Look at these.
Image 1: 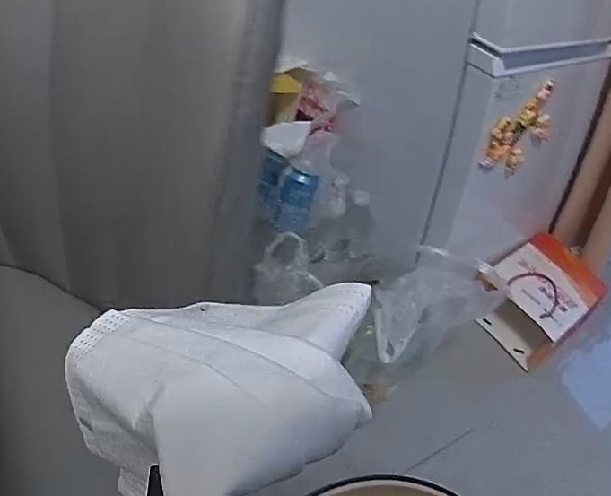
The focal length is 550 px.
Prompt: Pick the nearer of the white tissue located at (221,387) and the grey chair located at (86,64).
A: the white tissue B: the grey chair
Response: A: the white tissue

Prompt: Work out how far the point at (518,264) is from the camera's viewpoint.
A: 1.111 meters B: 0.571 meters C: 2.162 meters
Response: A: 1.111 meters

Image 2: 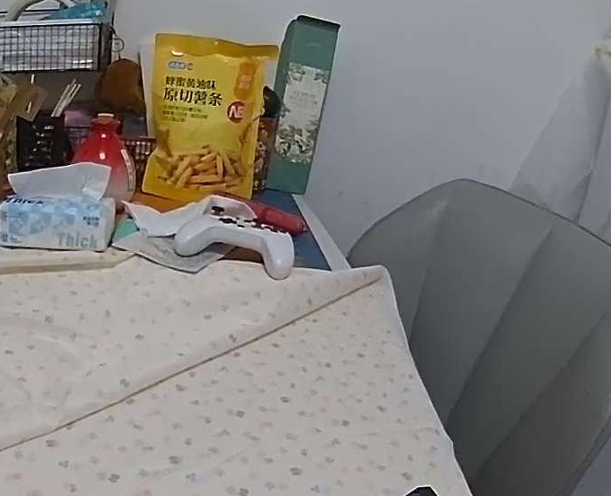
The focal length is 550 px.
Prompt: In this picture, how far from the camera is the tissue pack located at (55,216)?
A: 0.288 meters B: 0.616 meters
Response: B: 0.616 meters

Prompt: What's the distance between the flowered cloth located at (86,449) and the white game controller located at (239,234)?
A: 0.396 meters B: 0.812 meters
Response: A: 0.396 meters

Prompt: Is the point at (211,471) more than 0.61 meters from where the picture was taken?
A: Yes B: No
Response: B: No

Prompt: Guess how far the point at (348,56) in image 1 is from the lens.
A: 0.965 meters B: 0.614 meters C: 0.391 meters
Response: A: 0.965 meters

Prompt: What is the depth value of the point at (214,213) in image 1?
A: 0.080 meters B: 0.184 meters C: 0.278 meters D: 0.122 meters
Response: C: 0.278 meters

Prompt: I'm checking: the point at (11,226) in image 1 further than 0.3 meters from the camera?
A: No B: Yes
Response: B: Yes

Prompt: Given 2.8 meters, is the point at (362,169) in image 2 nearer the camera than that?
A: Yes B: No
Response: A: Yes

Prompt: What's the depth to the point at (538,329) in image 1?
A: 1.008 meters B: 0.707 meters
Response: A: 1.008 meters

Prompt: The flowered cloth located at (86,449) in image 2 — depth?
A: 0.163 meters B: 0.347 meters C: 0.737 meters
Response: B: 0.347 meters

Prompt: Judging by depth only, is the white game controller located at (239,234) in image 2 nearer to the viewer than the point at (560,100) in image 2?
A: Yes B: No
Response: A: Yes

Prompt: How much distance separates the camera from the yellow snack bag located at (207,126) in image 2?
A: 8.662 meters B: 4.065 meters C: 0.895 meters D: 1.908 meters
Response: C: 0.895 meters

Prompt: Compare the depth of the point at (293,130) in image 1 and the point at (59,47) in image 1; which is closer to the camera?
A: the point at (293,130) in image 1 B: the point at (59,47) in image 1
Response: B: the point at (59,47) in image 1

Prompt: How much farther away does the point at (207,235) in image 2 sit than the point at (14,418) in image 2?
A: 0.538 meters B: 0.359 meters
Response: B: 0.359 meters

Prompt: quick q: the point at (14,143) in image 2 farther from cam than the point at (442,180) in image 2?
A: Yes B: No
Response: B: No

